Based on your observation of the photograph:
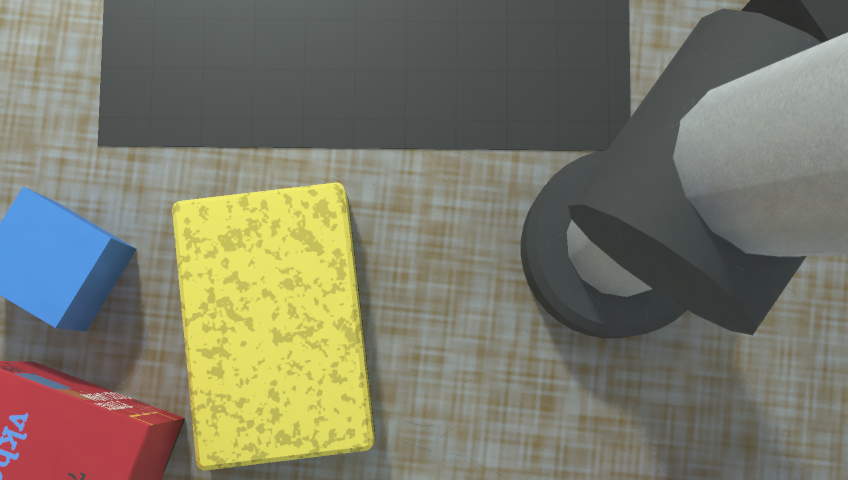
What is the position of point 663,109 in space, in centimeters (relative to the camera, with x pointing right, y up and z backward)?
(6.3, 3.4, -29.7)

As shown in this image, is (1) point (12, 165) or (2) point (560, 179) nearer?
(2) point (560, 179)

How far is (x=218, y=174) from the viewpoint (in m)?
0.511

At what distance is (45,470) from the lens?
1.417 ft

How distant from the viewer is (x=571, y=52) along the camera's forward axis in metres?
0.518

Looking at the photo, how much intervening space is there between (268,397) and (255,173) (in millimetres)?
105

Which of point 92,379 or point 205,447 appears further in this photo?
point 92,379

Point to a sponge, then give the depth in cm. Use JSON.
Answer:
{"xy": [272, 326], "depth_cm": 47.5}

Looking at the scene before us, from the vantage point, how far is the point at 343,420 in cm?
47.1

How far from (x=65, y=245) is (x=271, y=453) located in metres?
0.121

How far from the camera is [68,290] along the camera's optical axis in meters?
0.462

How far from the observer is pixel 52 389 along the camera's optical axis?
0.436m

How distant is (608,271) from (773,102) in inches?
7.47

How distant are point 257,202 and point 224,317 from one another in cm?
5.1

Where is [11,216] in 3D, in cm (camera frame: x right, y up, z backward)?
(-17.1, 1.0, -46.6)

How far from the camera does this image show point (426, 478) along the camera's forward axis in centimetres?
49.6

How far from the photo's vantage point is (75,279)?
1.518 feet
